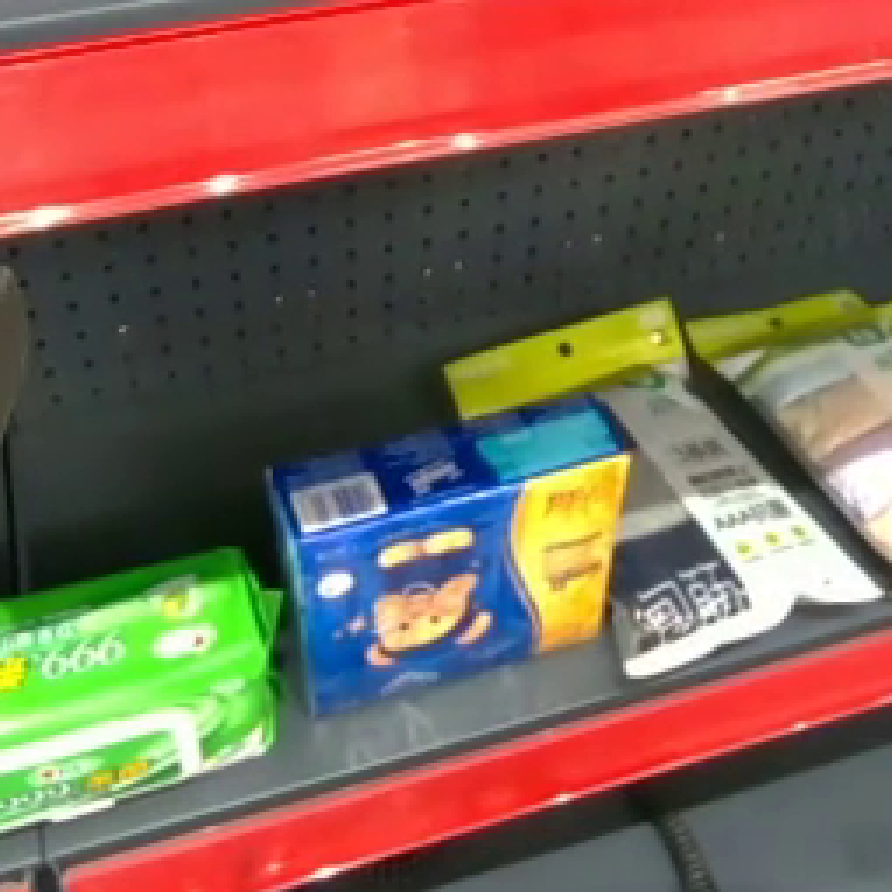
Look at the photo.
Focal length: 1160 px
camera depth of the blue box near (442, 526) - 20 inches
camera depth of the green wipes pack near (99, 687) - 19 inches
the blue box near (442, 526) width - 6 inches
